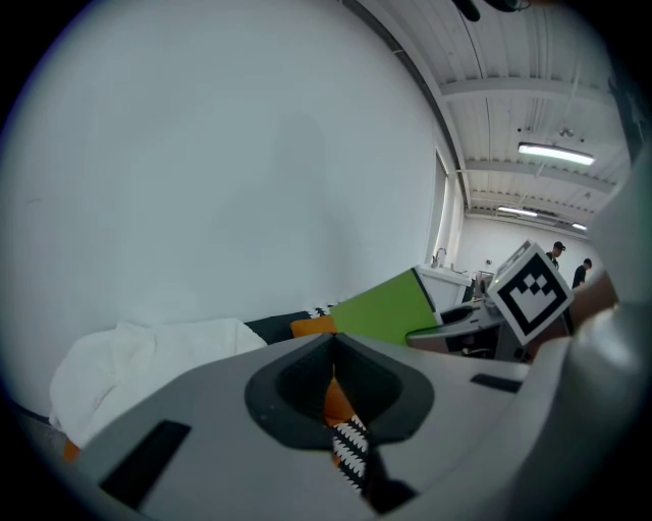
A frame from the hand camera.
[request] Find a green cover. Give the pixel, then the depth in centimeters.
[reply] (x=386, y=307), 19.8cm
